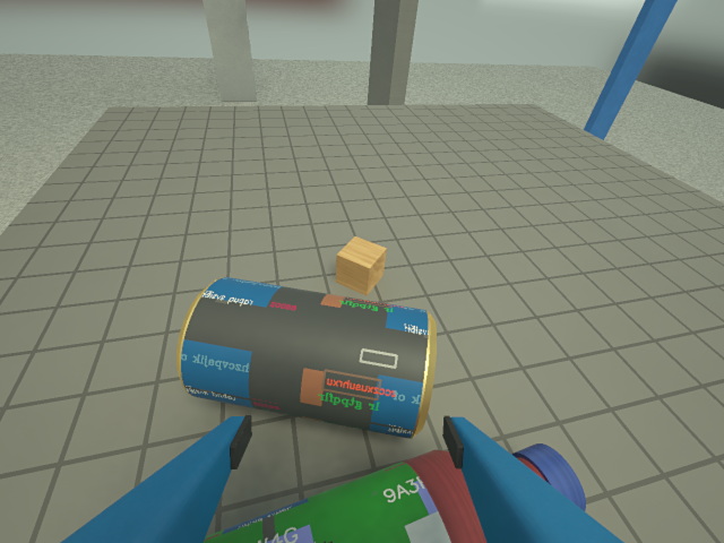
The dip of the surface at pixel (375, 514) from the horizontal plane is 19 deg.
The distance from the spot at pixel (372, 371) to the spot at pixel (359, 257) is 120 millimeters.
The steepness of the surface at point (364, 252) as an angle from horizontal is 0 deg.
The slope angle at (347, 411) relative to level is 79 deg.
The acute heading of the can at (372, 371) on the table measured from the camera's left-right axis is 9 deg.
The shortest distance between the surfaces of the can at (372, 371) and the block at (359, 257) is 49 millimeters.
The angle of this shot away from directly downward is 49 deg.
